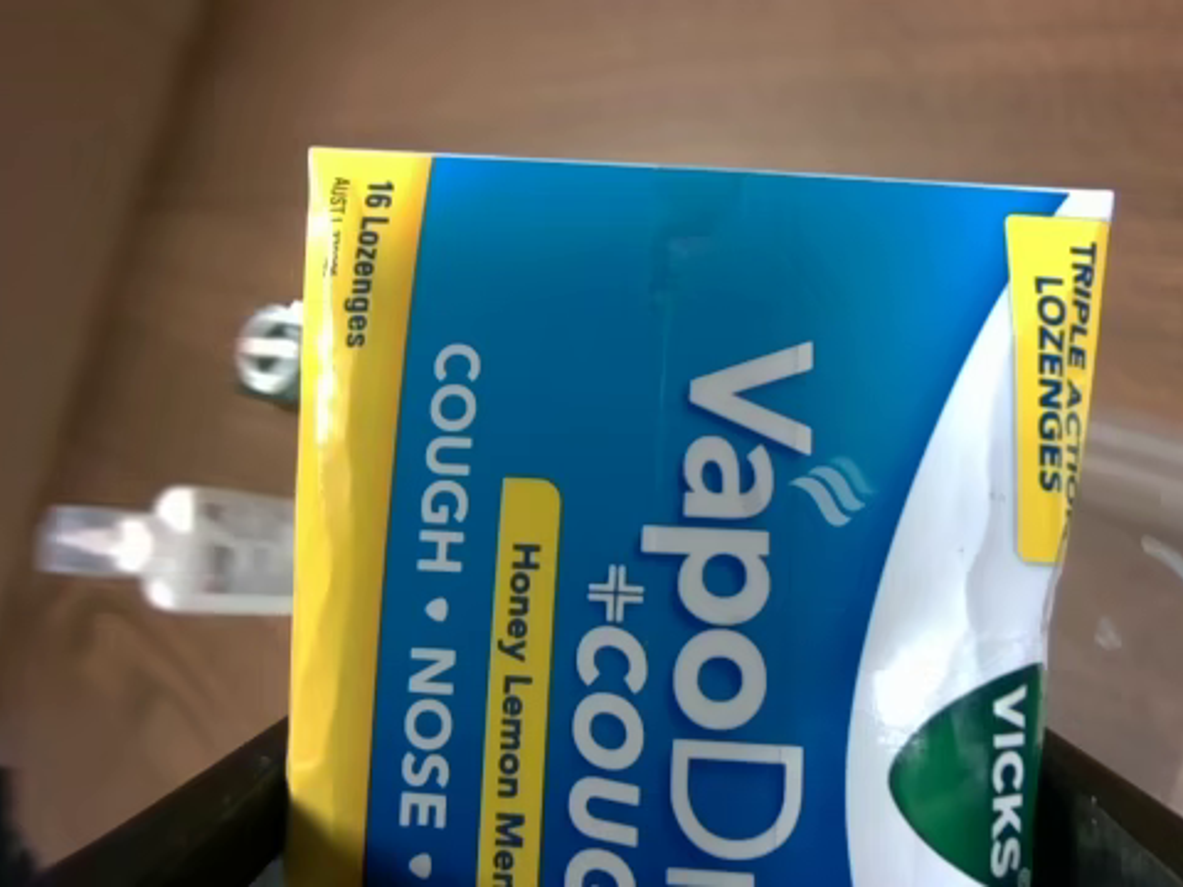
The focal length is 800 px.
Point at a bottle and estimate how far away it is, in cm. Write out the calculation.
Pixel: (208, 550)
Edge pixels: (163, 609), (169, 488)
Span in pixels = √((169 - 163)² + (609 - 488)²) = 121 px
True span ≈ 5.8 cm
Distance from the camera = focal length × true span / span in pixels = 800 × 5.8 / 121 = 38.3 cm
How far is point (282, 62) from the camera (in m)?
0.606
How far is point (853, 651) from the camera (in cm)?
6.7
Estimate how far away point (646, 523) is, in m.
0.068
